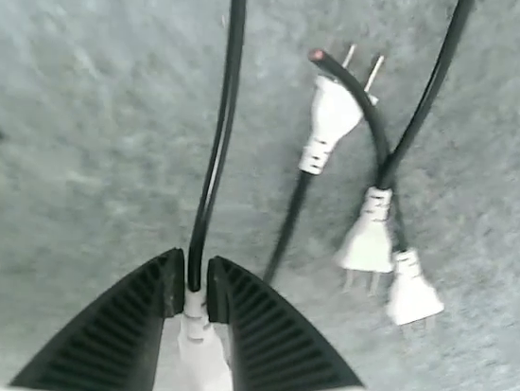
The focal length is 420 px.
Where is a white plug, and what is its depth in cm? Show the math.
Pixel: (365, 251)
Endpoints: (345, 237), (389, 237)
Size in the image = 389 - 345 = 44 px
Physical size: about 2.2 cm
Depth = focal length * physical size / size in the image = 420 * 2.2 / 44 = 21.0 cm
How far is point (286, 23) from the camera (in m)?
0.169
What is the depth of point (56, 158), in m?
0.176
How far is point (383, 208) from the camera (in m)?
0.206
